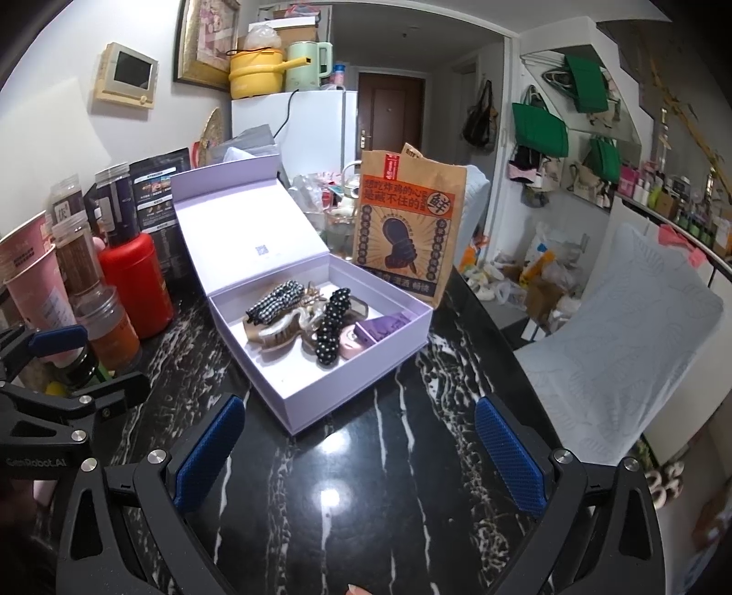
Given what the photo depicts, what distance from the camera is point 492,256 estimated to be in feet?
6.58

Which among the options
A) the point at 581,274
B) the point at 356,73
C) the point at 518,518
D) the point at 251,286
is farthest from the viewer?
the point at 356,73

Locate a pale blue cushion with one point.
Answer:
(640, 348)

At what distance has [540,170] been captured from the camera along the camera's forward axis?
4.826 feet

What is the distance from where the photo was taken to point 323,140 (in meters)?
0.95

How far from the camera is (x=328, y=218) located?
527 mm

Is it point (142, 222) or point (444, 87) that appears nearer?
point (142, 222)

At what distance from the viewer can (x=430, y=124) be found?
9.816 ft

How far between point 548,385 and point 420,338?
1.746 feet

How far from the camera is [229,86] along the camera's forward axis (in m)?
0.82

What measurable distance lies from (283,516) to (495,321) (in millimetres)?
1706

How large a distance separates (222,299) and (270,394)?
7.32 inches

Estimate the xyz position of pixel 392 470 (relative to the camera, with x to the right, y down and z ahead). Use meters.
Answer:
(0.030, 0.147, 0.233)

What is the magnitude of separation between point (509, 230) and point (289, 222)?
6.428ft

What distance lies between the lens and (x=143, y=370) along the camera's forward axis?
305 millimetres

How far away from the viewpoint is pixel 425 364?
0.35 m

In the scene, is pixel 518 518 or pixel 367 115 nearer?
pixel 518 518

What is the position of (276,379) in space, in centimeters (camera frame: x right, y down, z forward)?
(-9.9, 7.8, 31.5)
